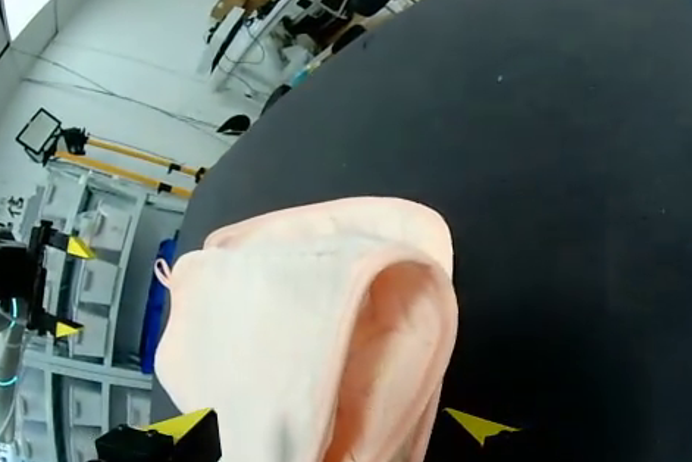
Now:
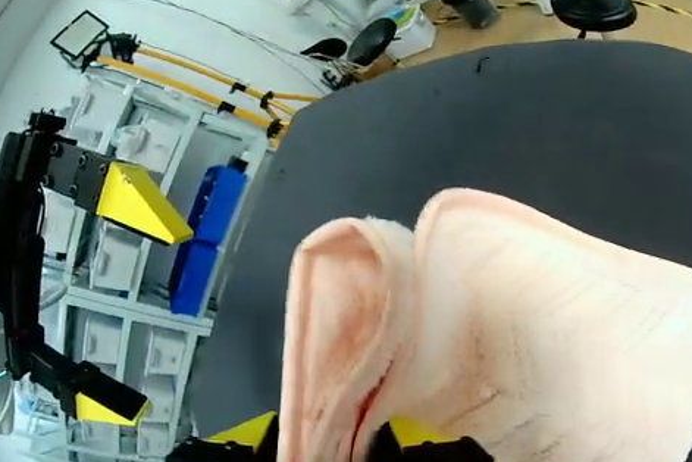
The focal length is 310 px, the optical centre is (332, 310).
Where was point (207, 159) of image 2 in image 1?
[159, 236]
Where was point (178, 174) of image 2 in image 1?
[133, 251]
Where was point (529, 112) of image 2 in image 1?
[243, 168]
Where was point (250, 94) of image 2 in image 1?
[185, 173]
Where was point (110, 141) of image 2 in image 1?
[73, 226]
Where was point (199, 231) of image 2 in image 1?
[154, 299]
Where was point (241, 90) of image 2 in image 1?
[177, 170]
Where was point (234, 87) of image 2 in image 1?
[170, 168]
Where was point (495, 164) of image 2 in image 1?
[229, 204]
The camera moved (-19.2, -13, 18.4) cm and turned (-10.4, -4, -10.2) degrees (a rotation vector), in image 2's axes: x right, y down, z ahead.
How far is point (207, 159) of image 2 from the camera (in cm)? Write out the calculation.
In image 1: (159, 236)
Lens distortion: too large to triangulate
Estimated depth ≈ 164.3 cm
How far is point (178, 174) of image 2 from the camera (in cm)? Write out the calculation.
In image 1: (133, 251)
Lens distortion: too large to triangulate
Estimated depth ≈ 157.5 cm
